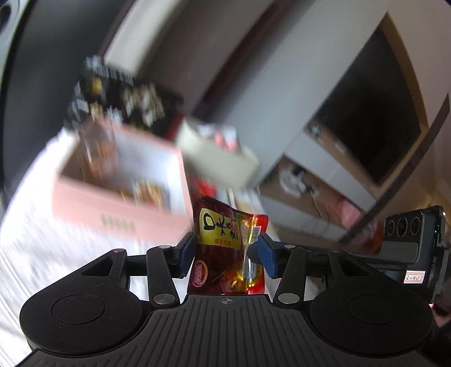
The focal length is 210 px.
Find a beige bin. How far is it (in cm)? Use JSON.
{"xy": [217, 158], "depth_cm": 49.6}
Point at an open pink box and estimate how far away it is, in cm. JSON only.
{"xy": [118, 180], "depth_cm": 33.6}
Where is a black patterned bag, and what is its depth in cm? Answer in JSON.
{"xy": [121, 102], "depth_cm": 37.2}
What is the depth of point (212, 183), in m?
0.535
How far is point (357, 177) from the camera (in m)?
1.855
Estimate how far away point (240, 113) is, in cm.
109.9
